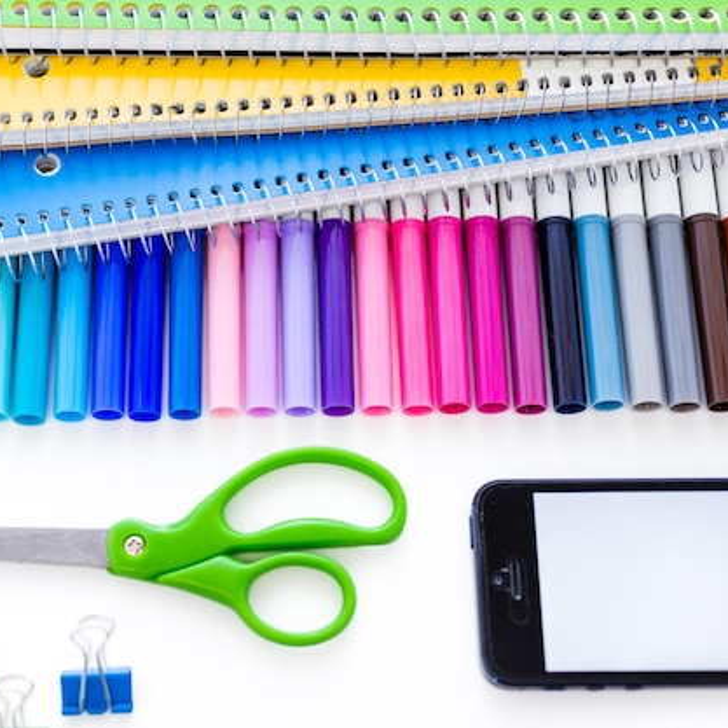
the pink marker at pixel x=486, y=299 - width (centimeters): 0.9
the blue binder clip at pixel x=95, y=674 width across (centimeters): 1.9
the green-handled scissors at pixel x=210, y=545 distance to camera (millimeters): 519
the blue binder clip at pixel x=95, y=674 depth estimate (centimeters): 50.8
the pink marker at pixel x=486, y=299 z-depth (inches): 21.4
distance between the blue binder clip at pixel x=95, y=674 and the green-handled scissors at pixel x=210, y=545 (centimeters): 4.8
